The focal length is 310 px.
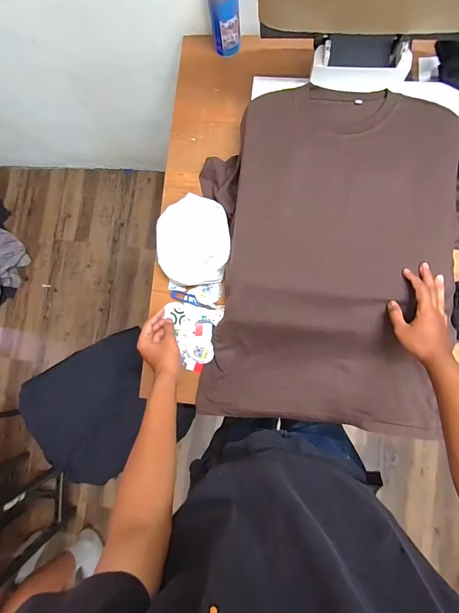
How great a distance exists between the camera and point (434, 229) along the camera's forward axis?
59.3 cm

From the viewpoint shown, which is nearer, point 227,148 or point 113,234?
point 227,148

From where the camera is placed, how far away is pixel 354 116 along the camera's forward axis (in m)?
0.616

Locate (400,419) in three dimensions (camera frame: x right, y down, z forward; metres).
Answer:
(0.357, 0.237, 0.654)

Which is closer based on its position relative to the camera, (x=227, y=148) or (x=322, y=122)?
(x=322, y=122)

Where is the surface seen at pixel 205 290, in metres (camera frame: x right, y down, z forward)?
(-0.054, -0.036, 0.716)

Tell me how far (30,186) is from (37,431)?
131.3 centimetres

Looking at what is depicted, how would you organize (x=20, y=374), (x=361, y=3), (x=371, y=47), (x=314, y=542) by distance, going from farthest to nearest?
1. (x=20, y=374)
2. (x=371, y=47)
3. (x=361, y=3)
4. (x=314, y=542)

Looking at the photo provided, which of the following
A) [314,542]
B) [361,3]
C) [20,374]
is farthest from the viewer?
[20,374]

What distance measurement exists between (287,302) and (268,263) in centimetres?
9.0

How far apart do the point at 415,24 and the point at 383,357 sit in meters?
0.626

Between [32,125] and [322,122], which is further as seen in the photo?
[32,125]

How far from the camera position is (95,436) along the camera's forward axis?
37.45 inches

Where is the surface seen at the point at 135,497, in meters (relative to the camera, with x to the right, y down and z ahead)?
(-0.123, 0.249, 0.409)

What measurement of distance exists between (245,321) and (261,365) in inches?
4.38

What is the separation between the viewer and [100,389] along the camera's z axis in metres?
0.950

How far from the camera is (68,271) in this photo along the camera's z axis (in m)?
1.614

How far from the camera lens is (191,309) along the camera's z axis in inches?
27.80

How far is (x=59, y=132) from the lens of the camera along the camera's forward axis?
1.719 m

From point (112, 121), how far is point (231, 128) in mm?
1361

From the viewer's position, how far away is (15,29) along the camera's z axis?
4.434ft

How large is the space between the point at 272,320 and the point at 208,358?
165mm

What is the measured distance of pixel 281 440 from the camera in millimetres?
548
